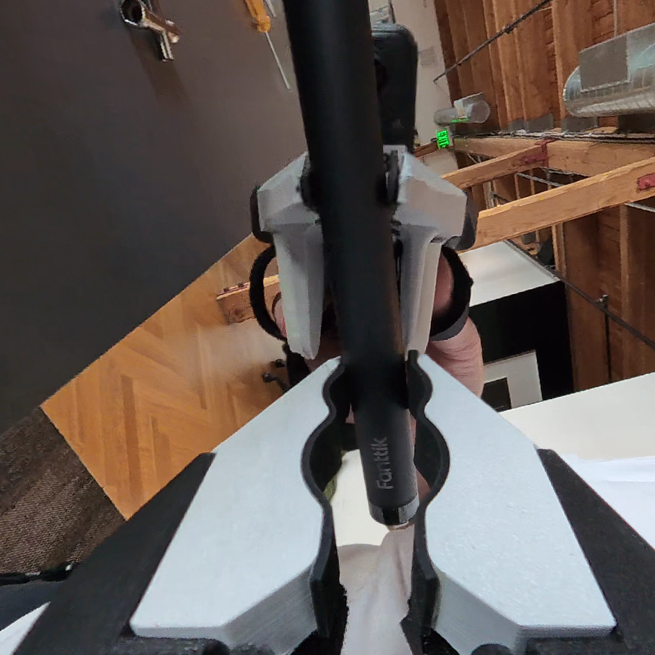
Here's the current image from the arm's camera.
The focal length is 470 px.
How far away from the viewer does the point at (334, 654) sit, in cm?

About 19 centimetres.

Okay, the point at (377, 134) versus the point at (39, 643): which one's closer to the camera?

The point at (39, 643).

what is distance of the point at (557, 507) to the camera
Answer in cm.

About 7 centimetres.

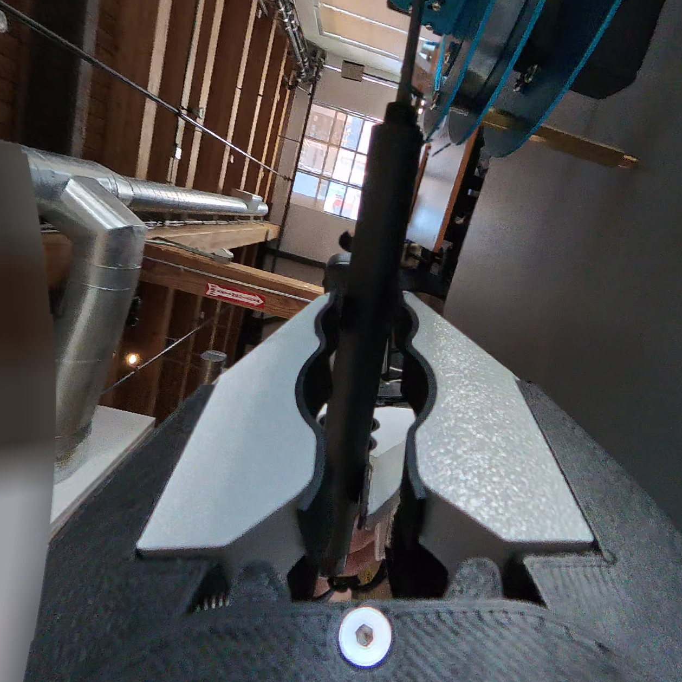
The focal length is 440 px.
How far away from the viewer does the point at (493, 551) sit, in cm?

About 6 centimetres.

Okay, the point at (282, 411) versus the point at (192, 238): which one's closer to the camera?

The point at (282, 411).

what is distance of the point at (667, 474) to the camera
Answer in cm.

About 10 centimetres.

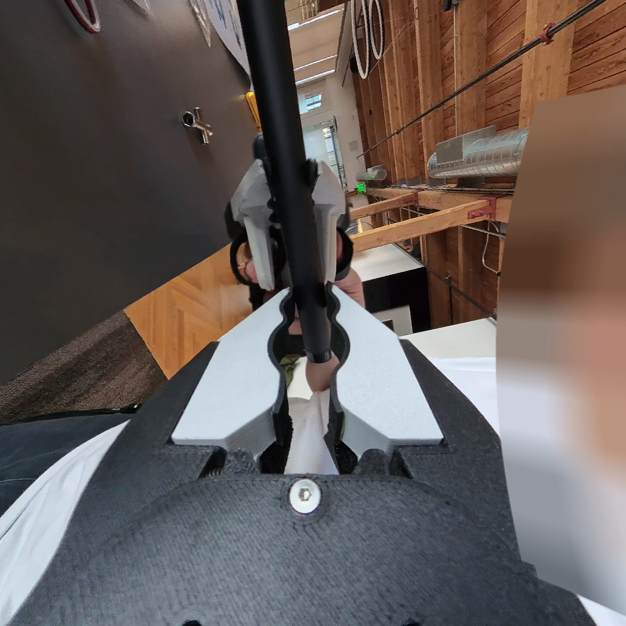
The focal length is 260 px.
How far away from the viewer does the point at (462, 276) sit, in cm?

About 430 centimetres.

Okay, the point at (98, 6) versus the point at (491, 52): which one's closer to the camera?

The point at (98, 6).

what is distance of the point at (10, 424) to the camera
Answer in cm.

About 35 centimetres.

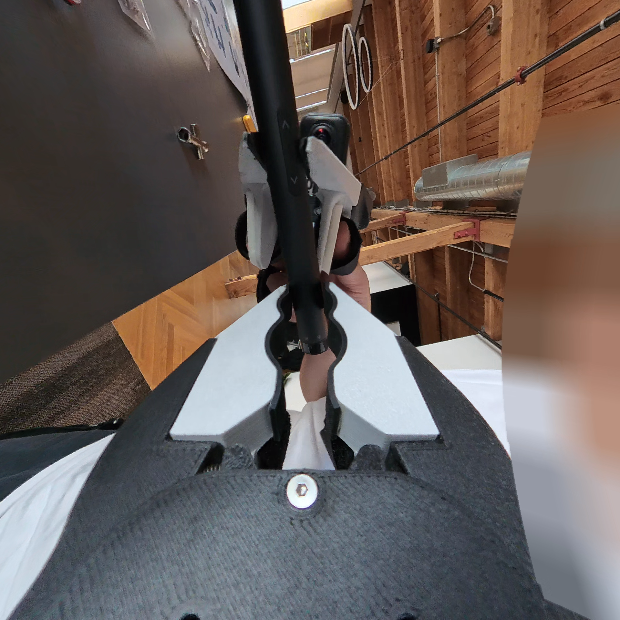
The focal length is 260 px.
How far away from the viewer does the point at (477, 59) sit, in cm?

About 303 centimetres.

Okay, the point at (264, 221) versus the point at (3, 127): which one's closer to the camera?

The point at (3, 127).

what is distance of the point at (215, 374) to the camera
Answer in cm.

About 8 centimetres.

